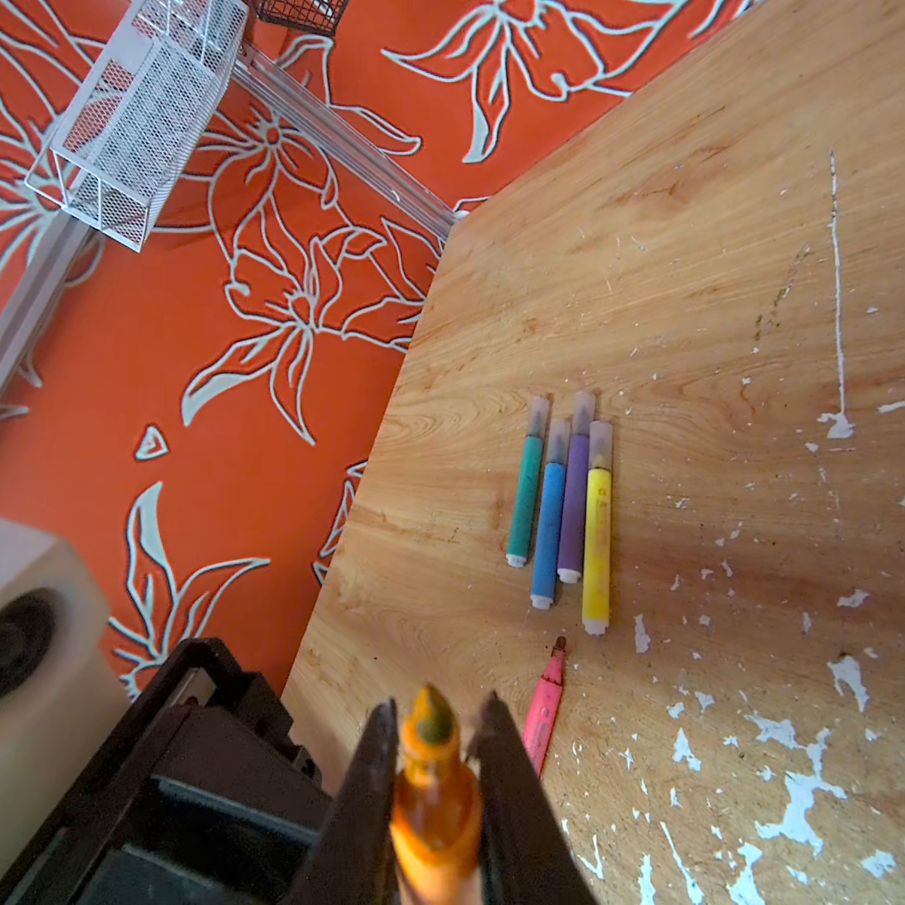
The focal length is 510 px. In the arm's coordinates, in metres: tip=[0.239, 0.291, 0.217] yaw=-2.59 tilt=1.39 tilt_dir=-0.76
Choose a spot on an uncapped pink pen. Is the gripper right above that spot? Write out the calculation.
Uncapped pink pen: at (545, 706)
Going straight down, the gripper lands at: (894, 838)
Offset right in the image ~ -0.140 m
Offset up in the image ~ 0.078 m
Image right, in the arm's axes = (cos(yaw), sin(yaw)) = (cos(-2.59), sin(-2.59)) = (-0.852, -0.524)
Image up, in the arm's axes = (-sin(yaw), cos(yaw)) = (0.524, -0.852)
Move = offset right * image right + offset up * image up = -0.140 * (-0.852, -0.524) + 0.078 * (0.524, -0.852) = (0.160, 0.007) m
New position = tip + move = (0.239, 0.291) + (0.160, 0.007) = (0.399, 0.298) m
Length of the move = sqrt(0.160**2 + 0.007**2) = 0.160 m
Lined up (within 0.02 m)? 0.160 >= 0.02, so no
